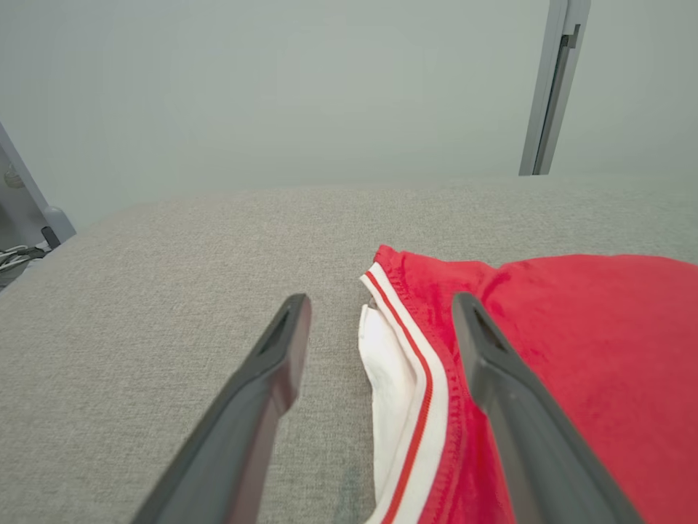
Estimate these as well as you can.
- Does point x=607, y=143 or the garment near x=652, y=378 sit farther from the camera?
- point x=607, y=143
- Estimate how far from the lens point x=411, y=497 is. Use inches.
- 4.8 inches
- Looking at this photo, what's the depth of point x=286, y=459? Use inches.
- 6.3 inches
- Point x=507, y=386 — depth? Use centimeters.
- 6.8 centimeters
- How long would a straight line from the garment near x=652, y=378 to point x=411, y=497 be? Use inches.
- 4.6 inches
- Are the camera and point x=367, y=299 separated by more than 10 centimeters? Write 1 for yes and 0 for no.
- 1
